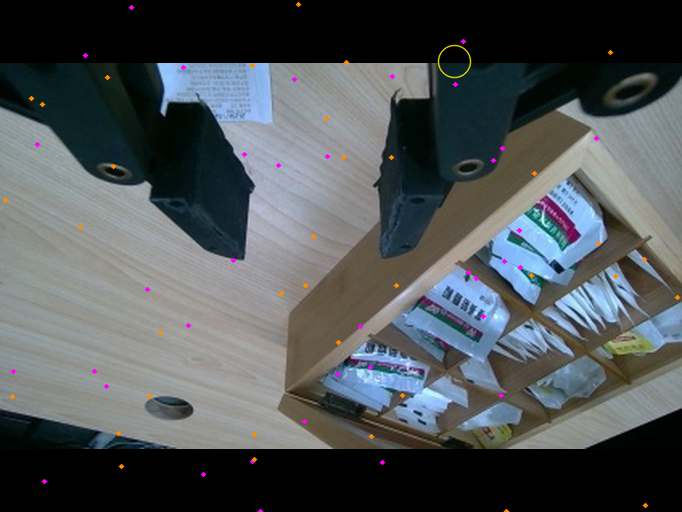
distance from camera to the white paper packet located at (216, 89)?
about 18.9cm
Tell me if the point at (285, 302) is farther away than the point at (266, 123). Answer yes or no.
yes
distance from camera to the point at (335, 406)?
about 25.9cm
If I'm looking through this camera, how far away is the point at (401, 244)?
about 9.4cm
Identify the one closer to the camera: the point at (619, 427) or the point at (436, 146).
the point at (436, 146)
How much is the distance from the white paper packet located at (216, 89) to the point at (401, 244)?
about 15.4cm
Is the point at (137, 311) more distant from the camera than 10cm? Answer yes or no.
yes
